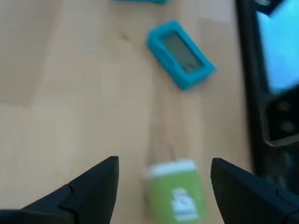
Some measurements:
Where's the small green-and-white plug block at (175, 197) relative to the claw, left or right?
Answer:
right
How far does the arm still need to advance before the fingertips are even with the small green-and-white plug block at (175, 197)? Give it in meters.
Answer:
0.022 m
